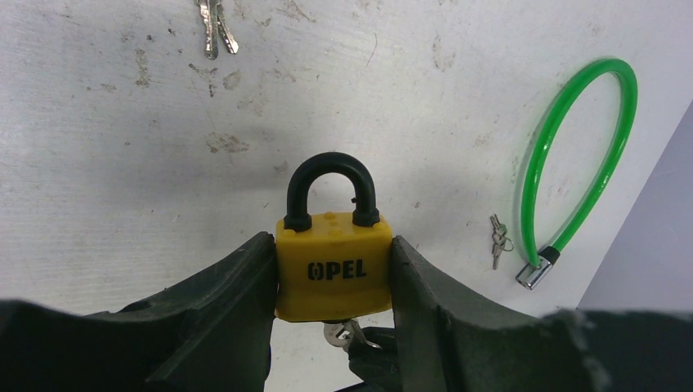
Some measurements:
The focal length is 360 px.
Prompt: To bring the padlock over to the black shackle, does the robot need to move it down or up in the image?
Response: up

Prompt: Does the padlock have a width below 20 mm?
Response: No

